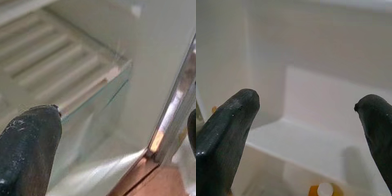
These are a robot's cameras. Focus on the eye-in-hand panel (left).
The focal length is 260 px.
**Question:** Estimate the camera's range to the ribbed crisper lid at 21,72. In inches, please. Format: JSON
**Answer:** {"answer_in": 14.6}

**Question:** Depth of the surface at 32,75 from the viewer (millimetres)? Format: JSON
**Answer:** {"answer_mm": 370}

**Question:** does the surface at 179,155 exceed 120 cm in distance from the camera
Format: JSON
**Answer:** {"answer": false}

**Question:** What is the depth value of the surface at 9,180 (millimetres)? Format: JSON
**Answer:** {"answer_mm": 59}

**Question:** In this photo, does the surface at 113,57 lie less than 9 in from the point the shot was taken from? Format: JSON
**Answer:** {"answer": false}

